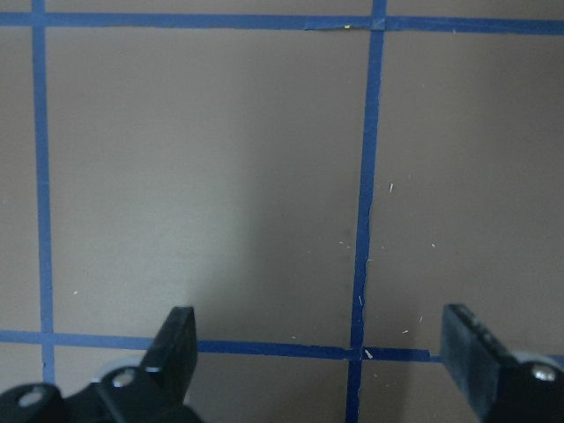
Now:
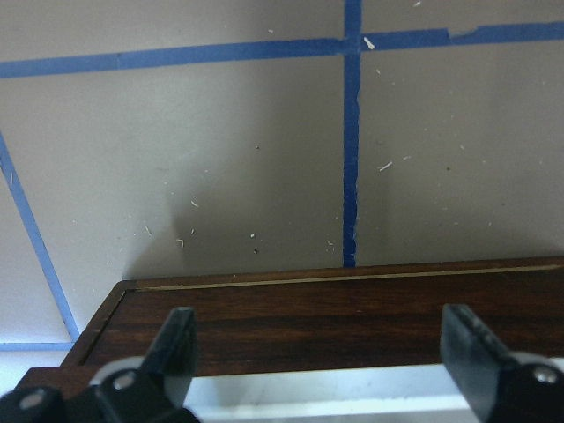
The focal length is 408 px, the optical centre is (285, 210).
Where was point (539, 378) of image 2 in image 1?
on the gripper
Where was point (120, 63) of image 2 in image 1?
hidden
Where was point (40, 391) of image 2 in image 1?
on the gripper
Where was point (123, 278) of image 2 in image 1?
out of view
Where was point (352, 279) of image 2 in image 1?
out of view
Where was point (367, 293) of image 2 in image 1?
out of view
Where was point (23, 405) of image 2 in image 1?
on the gripper
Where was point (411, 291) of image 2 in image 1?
out of view
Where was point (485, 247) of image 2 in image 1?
out of view
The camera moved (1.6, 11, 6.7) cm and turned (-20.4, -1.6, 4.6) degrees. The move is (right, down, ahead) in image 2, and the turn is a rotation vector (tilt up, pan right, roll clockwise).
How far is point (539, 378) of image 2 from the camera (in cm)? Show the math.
Same point in image 1: it moves with the camera, so can't triangulate
Depth ≈ 9.5 cm
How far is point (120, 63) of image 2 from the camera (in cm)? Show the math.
Same point in image 1: hidden, so can't triangulate
Depth ≈ 25.4 cm
